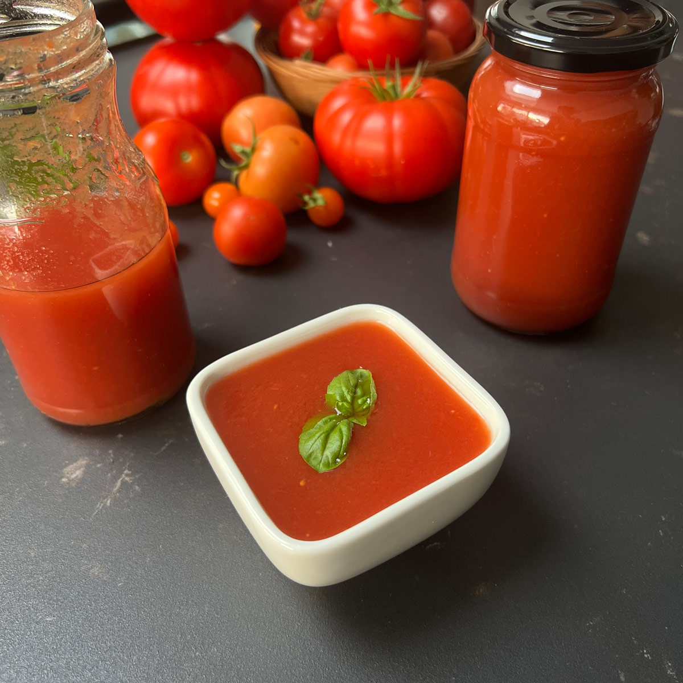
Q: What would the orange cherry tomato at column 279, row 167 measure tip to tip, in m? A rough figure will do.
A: 0.05
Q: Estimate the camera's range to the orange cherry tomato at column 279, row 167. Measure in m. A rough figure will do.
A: 0.51
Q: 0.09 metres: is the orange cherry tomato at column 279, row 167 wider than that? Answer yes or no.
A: no
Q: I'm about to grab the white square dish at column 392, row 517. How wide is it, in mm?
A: 100
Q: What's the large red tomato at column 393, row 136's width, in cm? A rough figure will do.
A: 8
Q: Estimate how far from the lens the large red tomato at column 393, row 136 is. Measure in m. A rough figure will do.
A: 0.51
